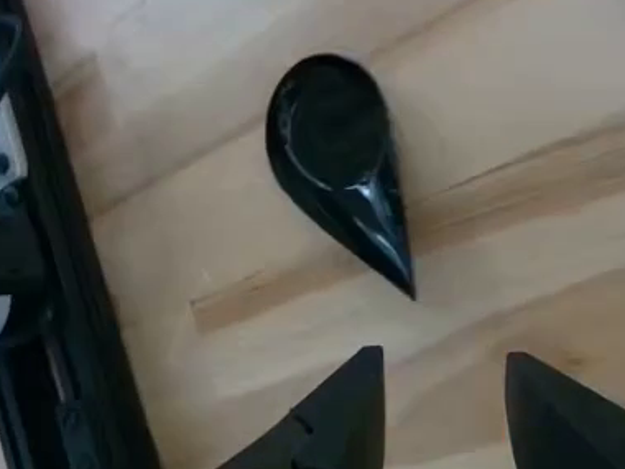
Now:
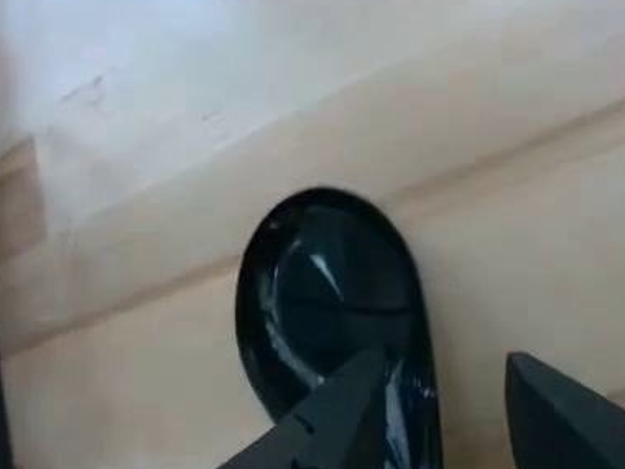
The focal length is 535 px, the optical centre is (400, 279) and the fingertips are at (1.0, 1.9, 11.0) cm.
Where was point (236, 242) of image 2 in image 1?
[259, 106]
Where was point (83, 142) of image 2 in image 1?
[135, 51]
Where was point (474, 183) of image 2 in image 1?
[421, 40]
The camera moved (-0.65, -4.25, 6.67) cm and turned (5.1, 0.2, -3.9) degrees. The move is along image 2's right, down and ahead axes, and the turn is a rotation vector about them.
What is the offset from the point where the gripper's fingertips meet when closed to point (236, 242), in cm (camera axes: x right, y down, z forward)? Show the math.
In image 1: (259, 106)
Lens distortion: small
With the camera's turn undone = (259, 106) rotated by (-5.1, -0.2, 3.9) degrees = (271, 148)
Disparity in y = 148 − 242 = -94 px
Pixels from centre = 148 − 279 = -131 px
Depth = (focal length × move down − pixels from centre × move ahead) / disparity = (535 × (-4.25) − (-131) × 6.67) / (-94) = (-2273.75 − (-873.77)) / (-94) = -1399.98 / (-94) = 14.9 cm
Right of the camera = (x − centre x) × depth / focal length = (236 − 400) × 14.9 / 535 = -4.6 cm
Down from the camera = (y − centre y) × depth / focal length = (242 − 279) × 14.9 / 535 = -1.0 cm
Offset = (right, down, depth) − fingertips = (-4.6, -1.0, 14.9) − (1.0, 1.9, 11.0) = (-5.6, -2.9, 3.9) cm
Would the fingertips close on that exact spot? no
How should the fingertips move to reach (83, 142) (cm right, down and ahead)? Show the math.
In image 1: (135, 51)
Lens distortion: small
With the camera's turn undone = (135, 51) rotated by (-5.1, -0.2, 3.9) degrees = (156, 88)
Disparity in x = 156 − 83 = 73 px
Pixels from centre = 156 − 400 = -244 px
Depth = (focal length × move right − pixels from centre × move ahead) / disparity = (535 × (-0.65) − (-244) × 6.67) / 73 = (-347.75 − (-1627.48)) / 73 = 1279.73 / 73 = 17.5 cm
Right of the camera = (x − centre x) × depth / focal length = (83 − 400) × 17.5 / 535 = -10.4 cm
Down from the camera = (y − centre y) × depth / focal length = (142 − 279) × 17.5 / 535 = -4.5 cm
Offset = (right, down, depth) − fingertips = (-10.4, -4.5, 17.5) − (1.0, 1.9, 11.0) = (-11.4, -6.4, 6.5) cm
Would the fingertips close on that exact spot? no
